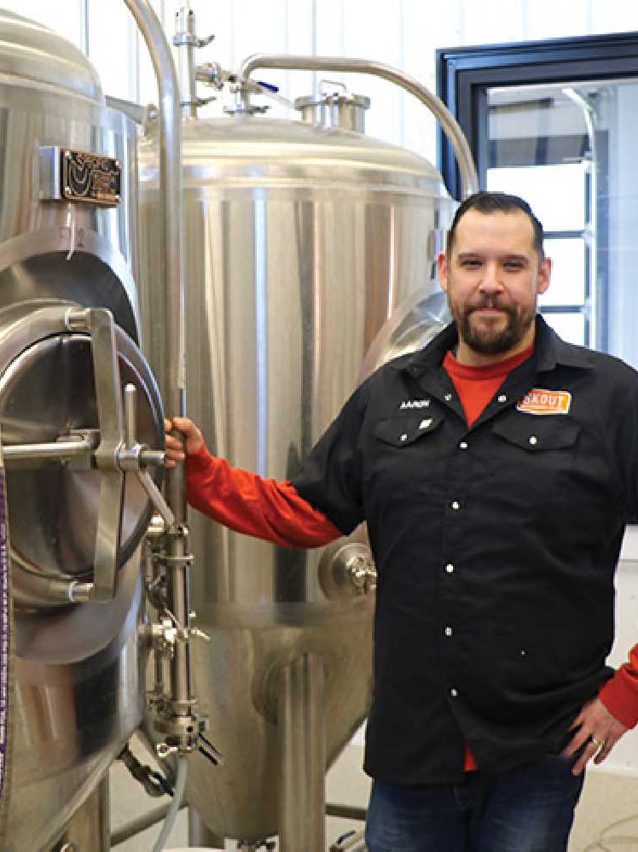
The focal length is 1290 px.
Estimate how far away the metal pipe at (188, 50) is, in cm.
235.4
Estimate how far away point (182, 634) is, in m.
1.798
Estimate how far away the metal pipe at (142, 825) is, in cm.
283.2
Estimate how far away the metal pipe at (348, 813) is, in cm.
311.5
